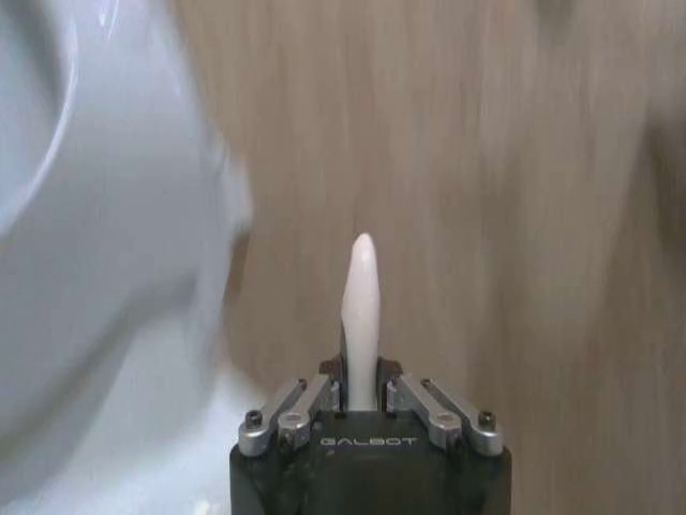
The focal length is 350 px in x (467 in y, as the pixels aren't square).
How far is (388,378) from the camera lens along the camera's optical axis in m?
0.171

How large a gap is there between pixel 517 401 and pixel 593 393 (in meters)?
0.081

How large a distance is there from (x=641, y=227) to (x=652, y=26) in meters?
0.149

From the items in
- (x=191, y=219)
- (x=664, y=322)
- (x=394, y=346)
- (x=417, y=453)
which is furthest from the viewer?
(x=394, y=346)

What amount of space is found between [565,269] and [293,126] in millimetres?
383

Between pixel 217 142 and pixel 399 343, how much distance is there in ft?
1.250

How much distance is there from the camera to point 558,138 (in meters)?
0.374

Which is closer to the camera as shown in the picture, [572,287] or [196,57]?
[572,287]

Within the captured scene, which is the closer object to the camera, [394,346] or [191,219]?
[191,219]

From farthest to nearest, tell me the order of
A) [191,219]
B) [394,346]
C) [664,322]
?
[394,346]
[664,322]
[191,219]

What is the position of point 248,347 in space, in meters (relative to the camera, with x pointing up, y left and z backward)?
(-0.106, 0.160, -0.583)

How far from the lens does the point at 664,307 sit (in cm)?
35.2

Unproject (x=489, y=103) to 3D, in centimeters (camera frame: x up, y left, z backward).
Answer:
(14.1, -17.2, -39.9)

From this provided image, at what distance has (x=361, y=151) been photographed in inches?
18.49

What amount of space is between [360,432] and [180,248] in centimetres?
19.4

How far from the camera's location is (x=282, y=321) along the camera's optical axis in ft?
1.809

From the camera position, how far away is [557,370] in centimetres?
39.9

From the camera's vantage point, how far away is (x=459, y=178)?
42.2 centimetres

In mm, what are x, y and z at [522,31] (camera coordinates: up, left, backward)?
(195, -202, -378)

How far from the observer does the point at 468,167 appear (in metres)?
0.416

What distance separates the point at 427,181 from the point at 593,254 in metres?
0.195

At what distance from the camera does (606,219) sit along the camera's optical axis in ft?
1.194
